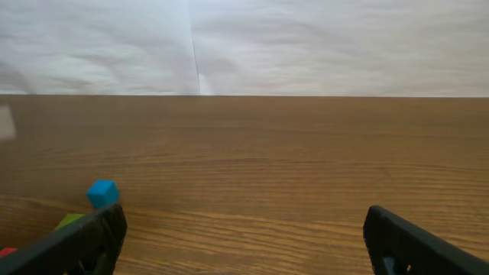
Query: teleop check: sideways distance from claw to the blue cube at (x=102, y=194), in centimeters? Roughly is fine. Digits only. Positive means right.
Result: -19
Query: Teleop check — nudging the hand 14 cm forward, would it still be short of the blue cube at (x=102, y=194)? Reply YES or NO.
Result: YES
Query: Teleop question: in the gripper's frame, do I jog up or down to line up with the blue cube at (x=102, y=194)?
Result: down
